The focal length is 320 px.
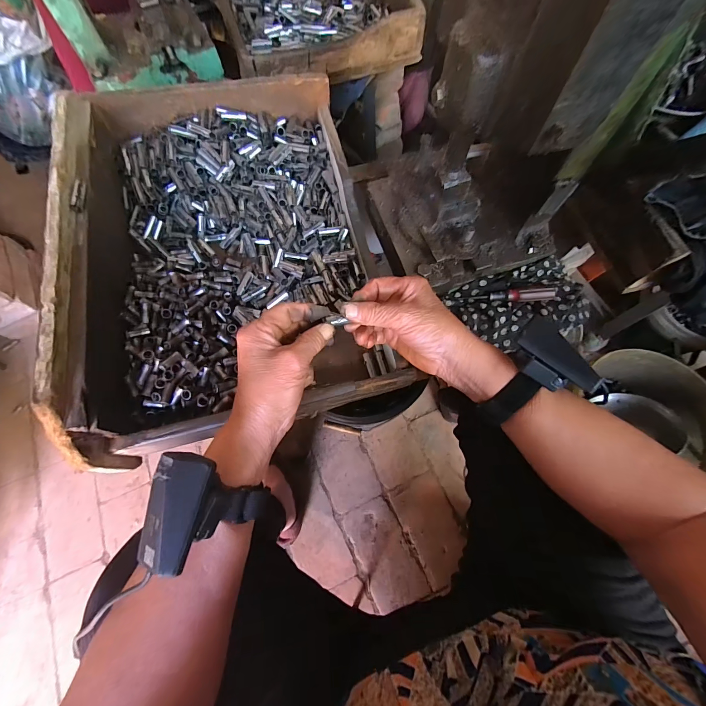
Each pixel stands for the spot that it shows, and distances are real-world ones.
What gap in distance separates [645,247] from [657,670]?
443 mm

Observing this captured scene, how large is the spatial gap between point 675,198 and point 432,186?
11.87 inches

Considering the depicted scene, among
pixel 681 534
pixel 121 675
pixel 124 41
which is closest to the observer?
pixel 121 675

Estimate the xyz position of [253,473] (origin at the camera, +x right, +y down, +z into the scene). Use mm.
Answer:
(-79, 96, 258)

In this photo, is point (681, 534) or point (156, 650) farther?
point (681, 534)

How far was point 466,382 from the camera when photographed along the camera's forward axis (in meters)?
0.30

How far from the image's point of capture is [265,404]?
254 millimetres

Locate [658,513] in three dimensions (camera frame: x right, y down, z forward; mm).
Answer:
(220, 116, 234)

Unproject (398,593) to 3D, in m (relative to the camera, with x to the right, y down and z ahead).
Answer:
(0.093, 0.489, 0.657)

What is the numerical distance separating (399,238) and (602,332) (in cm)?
61.1

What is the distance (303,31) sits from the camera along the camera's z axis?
602 mm

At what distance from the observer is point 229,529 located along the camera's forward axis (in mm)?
237

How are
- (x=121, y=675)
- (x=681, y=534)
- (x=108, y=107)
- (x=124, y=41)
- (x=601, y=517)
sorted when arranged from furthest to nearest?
(x=124, y=41) > (x=108, y=107) > (x=601, y=517) > (x=681, y=534) > (x=121, y=675)

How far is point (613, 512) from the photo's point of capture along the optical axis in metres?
0.25

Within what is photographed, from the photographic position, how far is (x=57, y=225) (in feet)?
1.14

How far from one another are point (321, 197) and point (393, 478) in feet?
1.95

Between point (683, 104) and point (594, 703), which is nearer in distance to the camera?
point (594, 703)

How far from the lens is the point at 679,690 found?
0.645ft

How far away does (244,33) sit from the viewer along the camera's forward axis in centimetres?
61.5

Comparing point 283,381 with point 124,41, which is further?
point 124,41

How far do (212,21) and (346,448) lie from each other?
1.05m

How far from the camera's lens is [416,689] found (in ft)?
0.81

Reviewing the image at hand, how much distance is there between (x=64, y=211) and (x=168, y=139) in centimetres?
20.2
